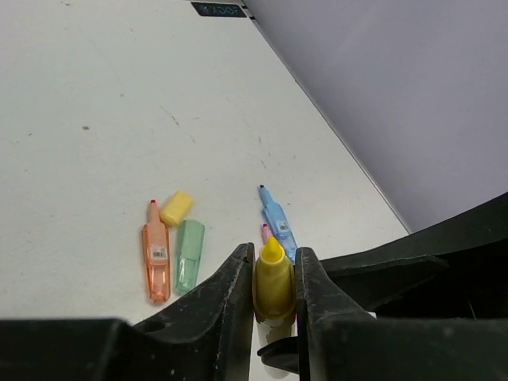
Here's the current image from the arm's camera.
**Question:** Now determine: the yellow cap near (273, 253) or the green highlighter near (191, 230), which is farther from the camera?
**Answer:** green highlighter

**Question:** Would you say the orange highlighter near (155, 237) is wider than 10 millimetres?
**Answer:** Yes.

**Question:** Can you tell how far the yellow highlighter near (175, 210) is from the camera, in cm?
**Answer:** 43.3

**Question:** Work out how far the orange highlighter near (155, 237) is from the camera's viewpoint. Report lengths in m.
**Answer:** 0.409

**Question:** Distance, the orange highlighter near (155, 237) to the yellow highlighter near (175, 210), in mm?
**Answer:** 39

